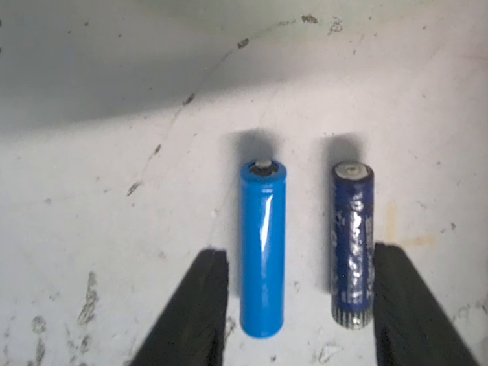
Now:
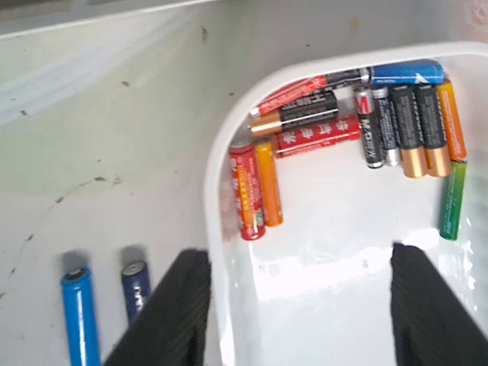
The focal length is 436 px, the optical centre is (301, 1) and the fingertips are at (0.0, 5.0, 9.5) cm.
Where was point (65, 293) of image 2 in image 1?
[247, 196]
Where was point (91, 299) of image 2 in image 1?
[283, 210]
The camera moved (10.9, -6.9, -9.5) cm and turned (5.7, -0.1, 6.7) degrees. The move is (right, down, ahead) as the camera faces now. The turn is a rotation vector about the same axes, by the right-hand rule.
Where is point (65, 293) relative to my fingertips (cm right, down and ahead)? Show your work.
Same point in image 1: (247, 196)
Lens distortion: small
Without the rotation = (247, 196) rotated by (-5.7, 0.1, -6.7) degrees = (272, 256)
Shift in x = 272 - 65 = 207 px
Pixels from centre = 272 - 301 = -29 px
Depth = (focal length * move right - pixels from centre * move ahead) / shift = (436 * 10.9 - (-29) * (-9.5)) / 207 = (4752.4 - 275.5) / 207 = 4476.9 / 207 = 21.6 cm
Right of the camera: about -11.7 cm
Down from the camera: about 13.5 cm
Offset = (right, down, depth) - fingertips = (-11.7, 13.5, 21.6) - (0.0, 5.0, 9.5) = (-11.7, 8.5, 12.1) cm
Between the fingers? no
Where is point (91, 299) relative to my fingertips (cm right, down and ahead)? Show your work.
Same point in image 1: (283, 210)
Lens distortion: small
Without the rotation = (283, 210) rotated by (-5.7, 0.1, -6.7) degrees = (311, 267)
Shift in x = 311 - 91 = 220 px
Pixels from centre = 311 - 301 = 10 px
Depth = (focal length * move right - pixels from centre * move ahead) / shift = (436 * 10.9 - 10 * (-9.5)) / 220 = (4752.4 - (-95)) / 220 = 4847.4 / 220 = 22.0 cm
Right of the camera: about -10.6 cm
Down from the camera: about 14.0 cm
Offset = (right, down, depth) - fingertips = (-10.6, 14.0, 22.0) - (0.0, 5.0, 9.5) = (-10.6, 9.0, 12.5) cm
Between the fingers? no
